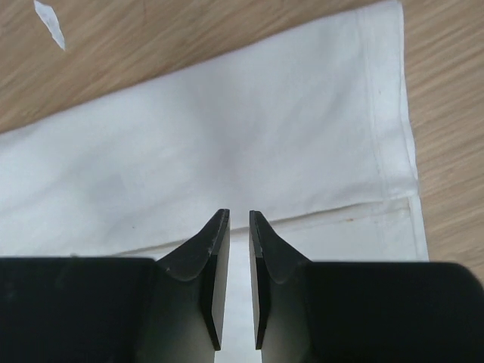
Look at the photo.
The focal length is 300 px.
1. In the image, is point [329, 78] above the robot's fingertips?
Yes.
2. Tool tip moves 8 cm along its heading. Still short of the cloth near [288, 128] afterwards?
No.
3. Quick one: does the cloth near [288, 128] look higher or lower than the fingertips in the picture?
Higher.
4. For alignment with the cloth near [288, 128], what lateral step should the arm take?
0.030 m to the right.
